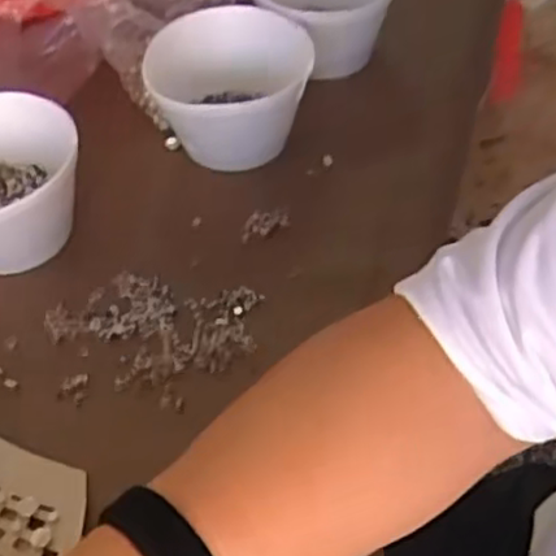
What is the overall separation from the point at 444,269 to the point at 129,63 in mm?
458

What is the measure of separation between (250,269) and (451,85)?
962 mm

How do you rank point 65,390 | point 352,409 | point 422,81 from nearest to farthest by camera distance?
point 352,409 → point 65,390 → point 422,81

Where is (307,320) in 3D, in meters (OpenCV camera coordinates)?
(0.020, 0.028, 0.567)

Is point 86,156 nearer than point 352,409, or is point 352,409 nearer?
point 352,409

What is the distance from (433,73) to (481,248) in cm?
112.0

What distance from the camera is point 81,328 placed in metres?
0.576

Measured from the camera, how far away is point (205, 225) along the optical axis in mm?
630

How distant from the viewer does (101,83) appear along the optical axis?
2.386 feet

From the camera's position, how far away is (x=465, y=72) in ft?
4.770

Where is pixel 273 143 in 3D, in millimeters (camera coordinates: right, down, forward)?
(-4, -103, 642)

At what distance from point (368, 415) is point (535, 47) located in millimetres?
1617

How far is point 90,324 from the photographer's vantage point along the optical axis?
576 millimetres

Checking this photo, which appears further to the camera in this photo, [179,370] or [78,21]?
[78,21]

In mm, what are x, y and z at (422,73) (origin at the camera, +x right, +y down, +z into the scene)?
(243, -344, 1409)

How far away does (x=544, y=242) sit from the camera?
1.103 ft

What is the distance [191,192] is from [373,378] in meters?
0.319

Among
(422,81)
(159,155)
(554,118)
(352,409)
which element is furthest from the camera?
(554,118)

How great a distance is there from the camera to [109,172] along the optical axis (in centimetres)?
64.1

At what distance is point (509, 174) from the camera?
5.065ft

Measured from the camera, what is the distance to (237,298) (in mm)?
578

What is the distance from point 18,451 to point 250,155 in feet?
0.907

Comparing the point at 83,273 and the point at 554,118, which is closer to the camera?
the point at 83,273
